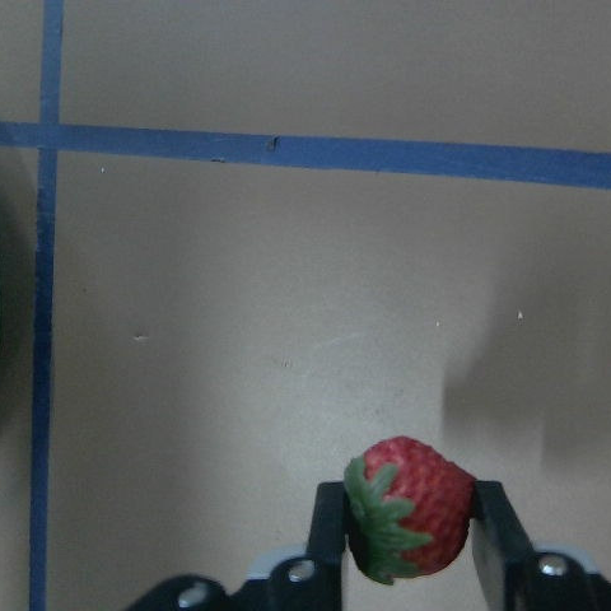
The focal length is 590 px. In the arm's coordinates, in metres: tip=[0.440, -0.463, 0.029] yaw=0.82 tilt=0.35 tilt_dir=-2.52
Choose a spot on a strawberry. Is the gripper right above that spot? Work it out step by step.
Strawberry: pixel (409, 495)
Going straight down, the gripper lands at: (409, 519)
Gap right in the picture ≈ 0.006 m
Gap up in the picture ≈ 0.014 m
Picture right, in the arm's axes = (cos(yaw), sin(yaw)) = (cos(0.82), sin(0.82)) = (0.682, 0.731)
Picture up, in the arm's axes = (-sin(yaw), cos(yaw)) = (-0.731, 0.682)
Move = gap right · picture right + gap up · picture up = 0.006 · (0.682, 0.731) + 0.014 · (-0.731, 0.682) = (-0.006, 0.014) m
New position = tip + move = (0.440, -0.463) + (-0.006, 0.014) = (0.434, -0.449) m
Length of the move = √((-0.006)² + 0.014²) = 0.015 m
Lined up (within 0.02 m)? 0.015 < 0.02, so yes
